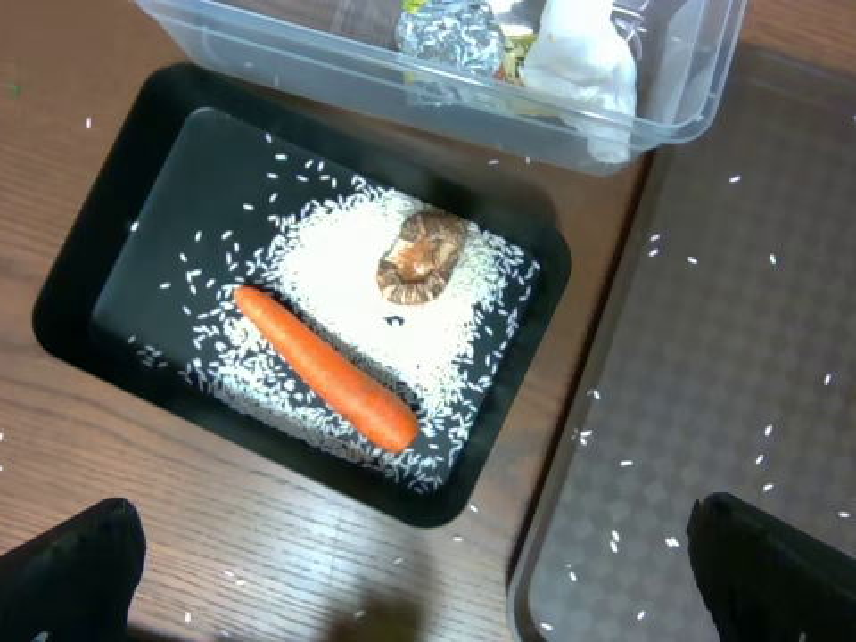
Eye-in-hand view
Width across the black tray at (186, 90), please. Answer in a sentence.

I'd put it at 28 centimetres.

Quick one: depth of the black tray at (186, 90)? Tell me briefly.

About 36 centimetres from the camera.

In the actual world, the black tray at (186, 90) is how far from the carrot at (352, 393)? Answer in a sentence.

It comes to 22 centimetres.

